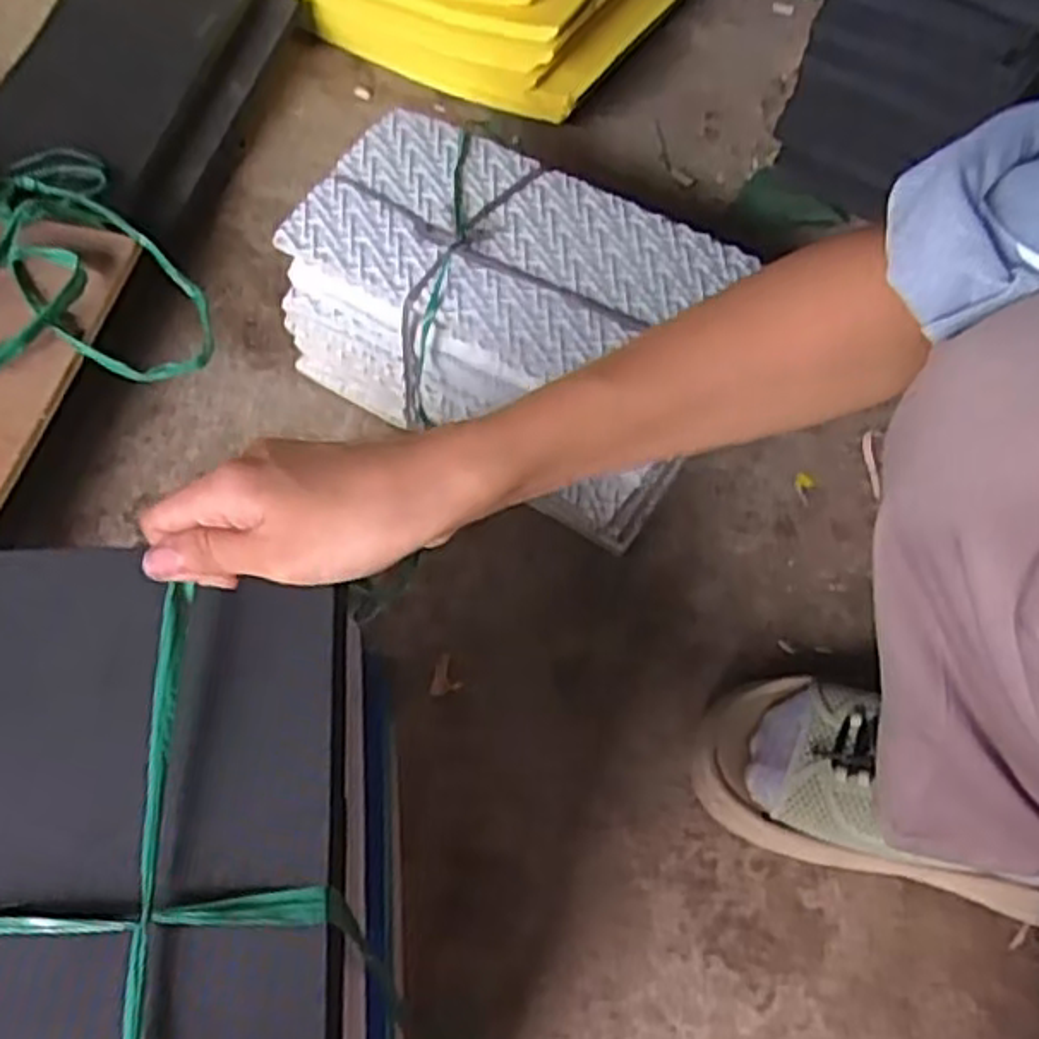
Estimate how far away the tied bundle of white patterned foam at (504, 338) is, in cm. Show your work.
Endpoints: (273, 240), (679, 470)
Physical size ≈ 32.4 cm
Size in pixels = √((679 - 273)² + (470 - 240)²) = 467 px
Focal length ≈ 1000 px
Depth = focal length · physical size / size in pixels = 1000 · 32.4 / 467 = 69.4 cm
